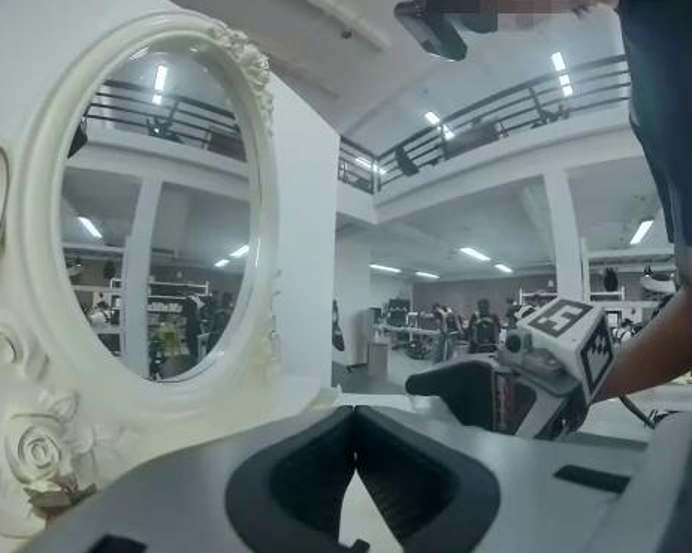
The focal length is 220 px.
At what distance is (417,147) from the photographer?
3062mm

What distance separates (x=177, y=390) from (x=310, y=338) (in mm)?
653

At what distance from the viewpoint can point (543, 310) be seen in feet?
0.621

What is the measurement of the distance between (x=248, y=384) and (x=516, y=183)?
9.174ft

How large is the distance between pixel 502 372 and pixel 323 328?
85.9cm

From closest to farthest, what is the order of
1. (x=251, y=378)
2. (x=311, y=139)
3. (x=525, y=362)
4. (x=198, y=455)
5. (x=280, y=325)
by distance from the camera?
1. (x=198, y=455)
2. (x=525, y=362)
3. (x=251, y=378)
4. (x=280, y=325)
5. (x=311, y=139)

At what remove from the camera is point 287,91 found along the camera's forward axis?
0.959m

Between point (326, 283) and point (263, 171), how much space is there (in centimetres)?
58.8

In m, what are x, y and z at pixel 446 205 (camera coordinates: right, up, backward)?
(1.322, 0.961, -2.809)

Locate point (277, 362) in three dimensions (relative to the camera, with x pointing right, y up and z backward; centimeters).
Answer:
(-19.8, -24.5, -60.0)

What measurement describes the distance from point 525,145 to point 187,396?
2.961 metres

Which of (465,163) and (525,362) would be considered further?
(465,163)

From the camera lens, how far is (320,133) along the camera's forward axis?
1093 millimetres

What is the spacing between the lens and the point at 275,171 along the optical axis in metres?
0.568

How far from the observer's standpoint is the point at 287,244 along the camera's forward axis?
83.3cm

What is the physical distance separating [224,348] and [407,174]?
3532 mm

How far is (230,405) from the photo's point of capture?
1.160ft

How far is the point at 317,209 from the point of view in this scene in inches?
39.90

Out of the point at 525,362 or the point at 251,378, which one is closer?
the point at 525,362

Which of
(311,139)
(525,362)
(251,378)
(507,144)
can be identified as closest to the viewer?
(525,362)

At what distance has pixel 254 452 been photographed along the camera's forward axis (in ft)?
0.180

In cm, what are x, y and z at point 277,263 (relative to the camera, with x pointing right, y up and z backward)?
(-18.3, 3.5, -58.6)

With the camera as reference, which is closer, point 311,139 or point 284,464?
point 284,464
